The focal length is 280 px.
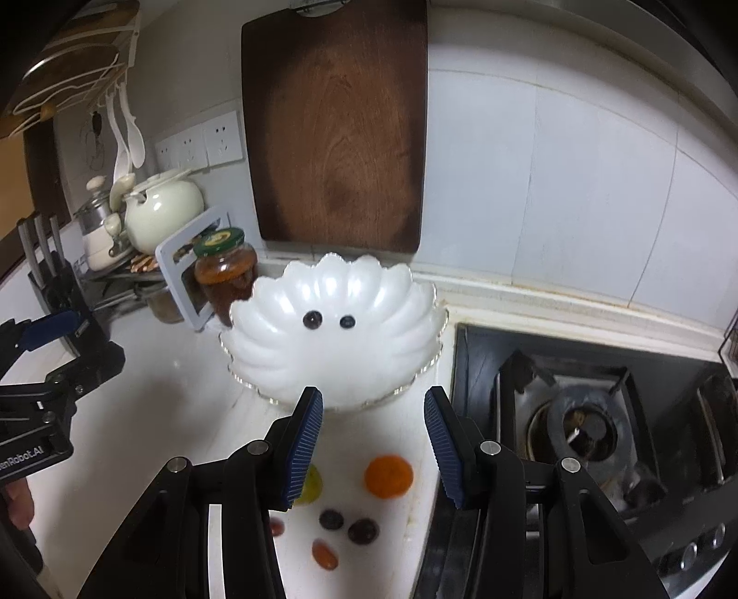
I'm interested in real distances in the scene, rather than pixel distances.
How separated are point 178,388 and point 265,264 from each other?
28.0 centimetres

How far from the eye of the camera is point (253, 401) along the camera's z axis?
0.323 metres

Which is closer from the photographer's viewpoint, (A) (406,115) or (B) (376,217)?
(A) (406,115)

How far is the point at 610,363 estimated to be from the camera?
0.324m

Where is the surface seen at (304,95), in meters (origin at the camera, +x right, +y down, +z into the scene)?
(-0.091, -0.293, 0.285)

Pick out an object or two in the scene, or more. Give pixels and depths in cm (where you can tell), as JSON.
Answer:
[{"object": "white scalloped glass bowl", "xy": [332, 322]}, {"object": "small orange tangerine", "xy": [389, 476], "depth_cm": 22.3}]

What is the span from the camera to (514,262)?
0.396m

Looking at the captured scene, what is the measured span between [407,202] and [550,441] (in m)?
0.327

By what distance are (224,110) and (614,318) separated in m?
0.762

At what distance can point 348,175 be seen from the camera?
350 mm

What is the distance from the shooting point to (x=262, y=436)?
0.287 m

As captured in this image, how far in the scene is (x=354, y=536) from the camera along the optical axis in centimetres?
19.7

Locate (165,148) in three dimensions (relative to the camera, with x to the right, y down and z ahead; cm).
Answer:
(-42.7, -34.6, 39.0)

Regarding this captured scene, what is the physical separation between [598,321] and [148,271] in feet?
2.517

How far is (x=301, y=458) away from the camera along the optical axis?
80 millimetres

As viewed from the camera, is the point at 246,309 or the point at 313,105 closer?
the point at 313,105

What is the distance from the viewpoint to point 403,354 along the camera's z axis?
1.186ft

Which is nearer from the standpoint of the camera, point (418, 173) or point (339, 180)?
point (418, 173)
